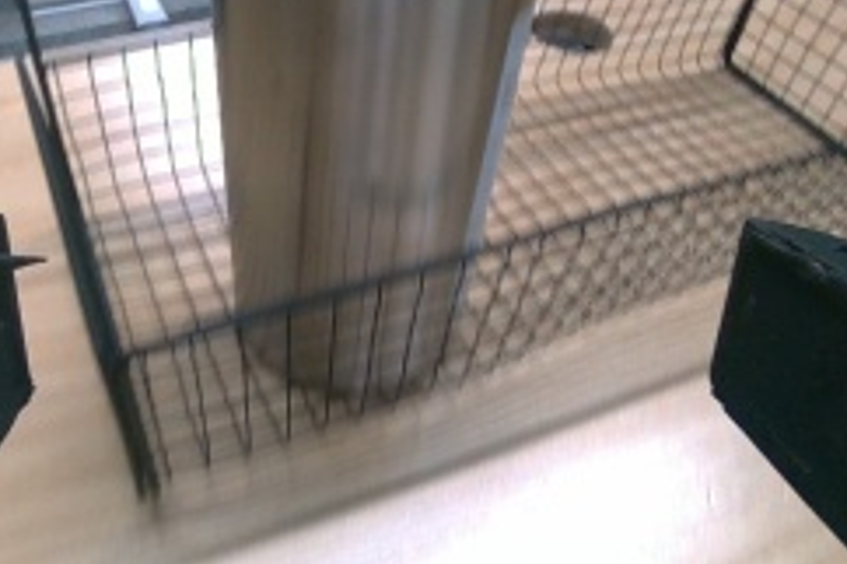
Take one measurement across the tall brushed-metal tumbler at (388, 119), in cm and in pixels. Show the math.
Physical span ≈ 7.7 cm
Opposite edges: (222, 119), (505, 119)
Apparent span = 505 - 222 = 283 px
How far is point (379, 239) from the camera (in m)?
0.21
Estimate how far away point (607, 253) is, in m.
0.32
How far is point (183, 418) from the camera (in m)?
0.27
